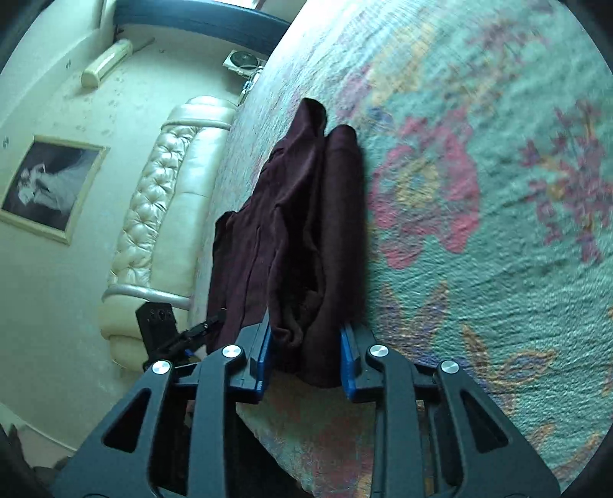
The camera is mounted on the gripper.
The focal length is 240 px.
Query: Find the depth of pixel (454, 186). Measure in centimetres.
Result: 7.6
Query: Given pixel (176, 355) and pixel (361, 354), return the one closer to the camera.
Result: pixel (361, 354)
Query: closer one? pixel (165, 276) / pixel (146, 123)
Result: pixel (165, 276)
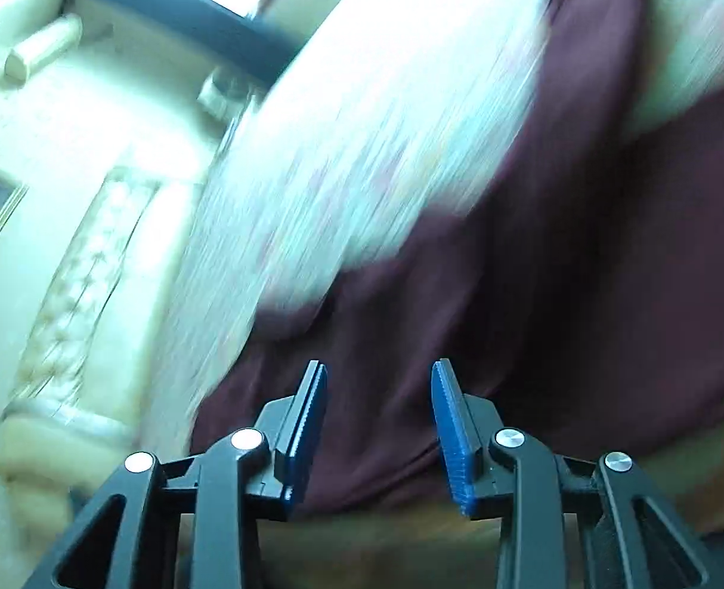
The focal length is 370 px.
Query: Find the depth of pixel (247, 276). Measure in centimetres.
Result: 54.8
Query: Given pixel (470, 264) and pixel (415, 246), return the one closer to the camera.
Result: pixel (470, 264)
Query: closer one? pixel (414, 335) / pixel (362, 111)
Result: pixel (414, 335)
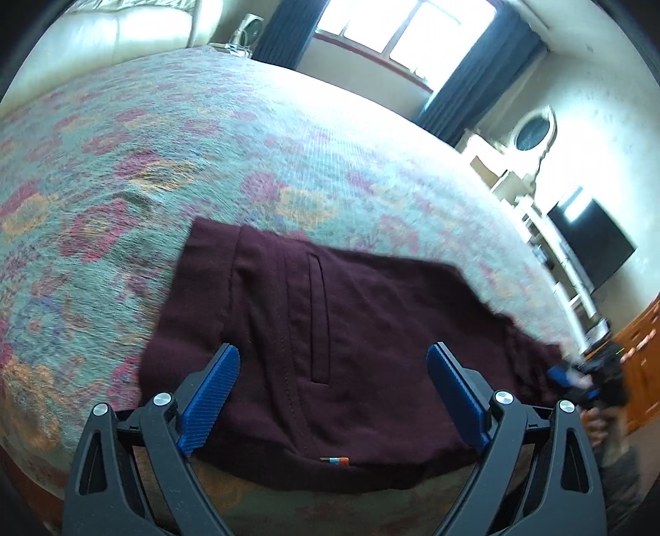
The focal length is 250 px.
Query: Find the depth of pixel (205, 229). Measure in centimetres.
Result: 16.6
Query: Given pixel (196, 395) and pixel (206, 127), return the one closer to the camera.
Result: pixel (196, 395)
Query: closer one? pixel (174, 267) / pixel (127, 332)
Result: pixel (127, 332)
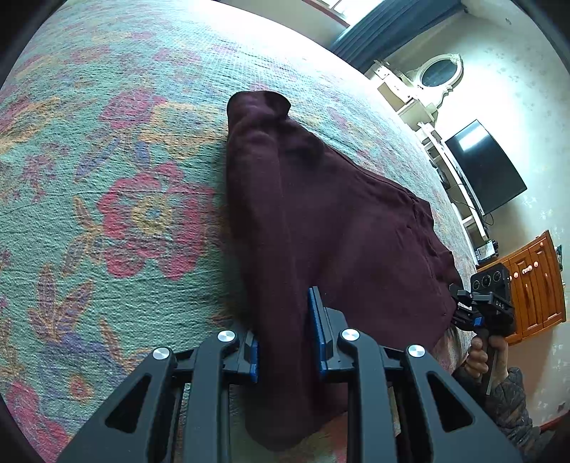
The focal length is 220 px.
Query: Find the depth of pixel (100, 256). Measure in centimetres.
Result: 7.5
Query: Given pixel (295, 385) and pixel (213, 91), return the one closer to the camera.
Result: pixel (295, 385)
Query: closer one? pixel (342, 264) / pixel (148, 182)
Result: pixel (148, 182)
